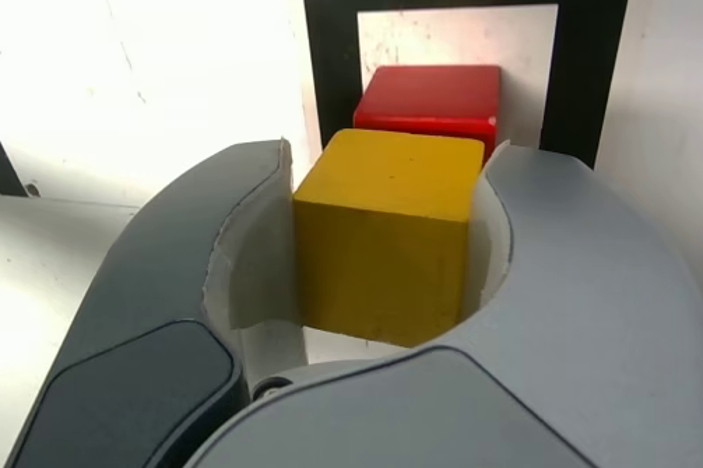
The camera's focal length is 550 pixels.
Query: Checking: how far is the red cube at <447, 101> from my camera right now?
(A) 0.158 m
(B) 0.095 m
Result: (A)
